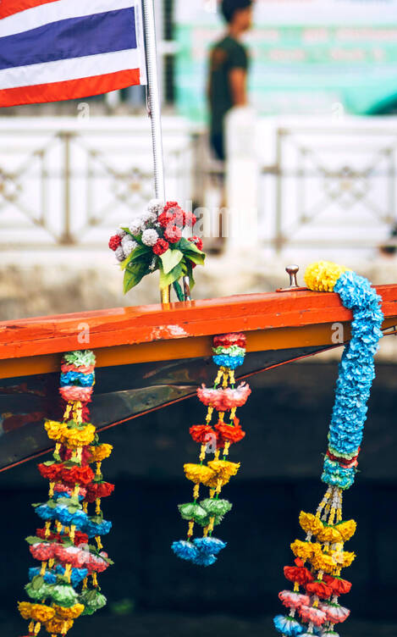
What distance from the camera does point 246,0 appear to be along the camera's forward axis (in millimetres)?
11169

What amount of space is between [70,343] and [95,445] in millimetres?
583

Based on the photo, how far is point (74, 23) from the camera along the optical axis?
6762 mm

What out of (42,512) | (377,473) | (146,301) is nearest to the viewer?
(42,512)

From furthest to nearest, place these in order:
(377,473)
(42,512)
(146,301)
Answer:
(377,473), (146,301), (42,512)

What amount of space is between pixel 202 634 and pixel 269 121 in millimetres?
4377

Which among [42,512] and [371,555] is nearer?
[42,512]

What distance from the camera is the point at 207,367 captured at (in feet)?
21.9

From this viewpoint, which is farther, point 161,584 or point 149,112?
point 161,584

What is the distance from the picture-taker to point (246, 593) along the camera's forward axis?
13139mm

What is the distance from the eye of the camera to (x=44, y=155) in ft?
34.0

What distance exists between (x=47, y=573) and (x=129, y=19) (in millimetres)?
2539

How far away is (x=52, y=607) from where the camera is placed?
251 inches

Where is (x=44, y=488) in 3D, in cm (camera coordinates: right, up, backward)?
(-138, -151, -1302)

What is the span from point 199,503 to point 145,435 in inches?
258

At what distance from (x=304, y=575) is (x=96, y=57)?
2.57 meters

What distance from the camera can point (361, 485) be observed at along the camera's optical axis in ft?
42.9

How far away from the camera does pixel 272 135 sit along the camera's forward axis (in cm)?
1223

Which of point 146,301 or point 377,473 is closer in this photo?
point 146,301

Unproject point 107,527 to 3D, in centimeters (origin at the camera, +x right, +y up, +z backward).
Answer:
(-40, -92, -643)

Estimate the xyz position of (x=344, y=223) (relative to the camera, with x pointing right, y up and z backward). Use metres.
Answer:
(1.10, 0.71, -10.83)

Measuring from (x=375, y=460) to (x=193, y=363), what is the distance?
6.62 meters

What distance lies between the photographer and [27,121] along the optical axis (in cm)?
1169
